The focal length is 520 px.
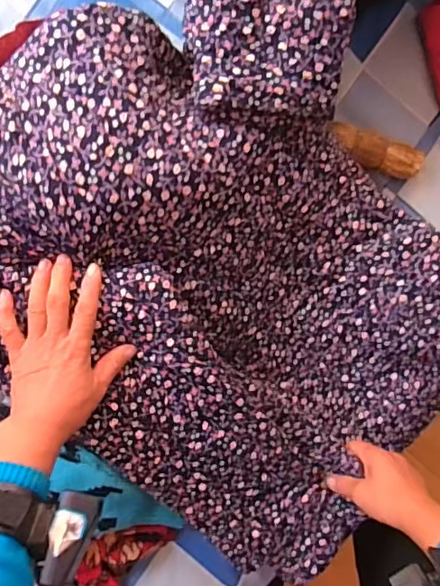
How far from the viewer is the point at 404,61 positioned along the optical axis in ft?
2.115

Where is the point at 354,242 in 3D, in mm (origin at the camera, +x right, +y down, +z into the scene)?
(147, -55, 583)

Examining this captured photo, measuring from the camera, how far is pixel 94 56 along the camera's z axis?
448 mm

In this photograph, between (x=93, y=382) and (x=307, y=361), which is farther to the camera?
(x=307, y=361)

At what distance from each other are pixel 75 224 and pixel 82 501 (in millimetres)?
237

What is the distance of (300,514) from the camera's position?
0.576m

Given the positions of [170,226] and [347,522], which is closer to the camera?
[170,226]

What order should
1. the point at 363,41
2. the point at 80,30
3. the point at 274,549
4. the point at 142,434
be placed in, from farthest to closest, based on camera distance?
1. the point at 363,41
2. the point at 274,549
3. the point at 142,434
4. the point at 80,30

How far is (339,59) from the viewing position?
0.483m

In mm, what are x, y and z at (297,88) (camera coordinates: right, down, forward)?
(69, -183, 480)

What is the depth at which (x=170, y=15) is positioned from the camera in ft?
2.039

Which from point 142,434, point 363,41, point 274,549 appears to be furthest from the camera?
point 363,41

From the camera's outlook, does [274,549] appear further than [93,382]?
Yes

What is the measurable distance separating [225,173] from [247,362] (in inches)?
8.98

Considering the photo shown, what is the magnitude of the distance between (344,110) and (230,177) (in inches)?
9.48

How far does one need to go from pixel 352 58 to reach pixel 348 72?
16 millimetres

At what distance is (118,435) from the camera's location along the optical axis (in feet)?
1.605

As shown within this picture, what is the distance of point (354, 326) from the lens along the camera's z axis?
601mm

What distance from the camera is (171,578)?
620mm

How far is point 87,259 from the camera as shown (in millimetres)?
492

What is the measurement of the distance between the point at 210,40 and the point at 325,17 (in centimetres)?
10.2

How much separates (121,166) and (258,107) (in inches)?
5.38

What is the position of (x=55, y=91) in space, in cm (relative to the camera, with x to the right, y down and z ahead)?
(-14.3, -17.2, 44.5)
